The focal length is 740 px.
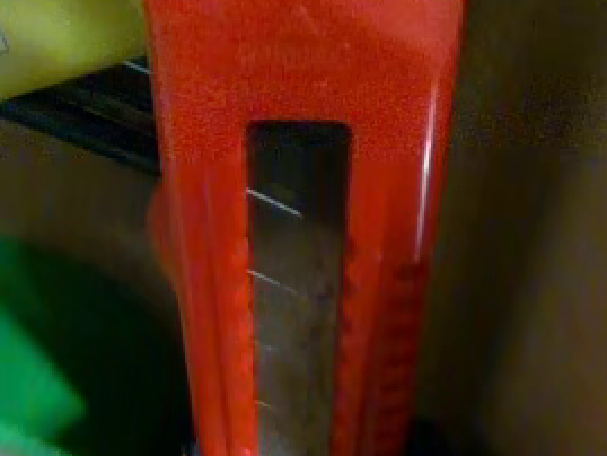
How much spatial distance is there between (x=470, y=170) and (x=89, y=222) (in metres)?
0.07

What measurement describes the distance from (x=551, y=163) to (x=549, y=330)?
4.0 cm

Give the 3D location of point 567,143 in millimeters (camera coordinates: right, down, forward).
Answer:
(52, -17, 143)

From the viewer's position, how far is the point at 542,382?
0.554 feet

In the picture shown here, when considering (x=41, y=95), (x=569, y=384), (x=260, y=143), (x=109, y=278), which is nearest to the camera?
(x=260, y=143)

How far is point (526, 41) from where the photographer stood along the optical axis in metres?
0.13

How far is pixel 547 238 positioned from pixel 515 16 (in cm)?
4.7

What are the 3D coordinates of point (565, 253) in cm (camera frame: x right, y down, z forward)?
(5.5, 0.5, 15.4)

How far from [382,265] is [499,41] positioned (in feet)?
0.26

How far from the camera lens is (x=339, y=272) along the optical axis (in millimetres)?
68

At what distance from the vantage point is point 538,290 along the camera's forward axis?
158mm

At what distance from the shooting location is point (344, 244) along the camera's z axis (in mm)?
67

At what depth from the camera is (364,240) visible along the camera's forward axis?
0.07 meters

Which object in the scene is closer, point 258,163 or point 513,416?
point 258,163

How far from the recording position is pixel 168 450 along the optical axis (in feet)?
0.27

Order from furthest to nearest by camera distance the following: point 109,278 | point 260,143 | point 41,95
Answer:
point 109,278, point 41,95, point 260,143

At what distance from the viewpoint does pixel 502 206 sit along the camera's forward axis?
5.83 inches

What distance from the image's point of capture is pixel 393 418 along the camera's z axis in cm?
7.6

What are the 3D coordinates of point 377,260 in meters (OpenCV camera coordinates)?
(0.007, 0.003, 0.068)

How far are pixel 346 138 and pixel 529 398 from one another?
0.420 ft

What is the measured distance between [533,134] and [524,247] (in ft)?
0.08

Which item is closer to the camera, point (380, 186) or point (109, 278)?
point (380, 186)
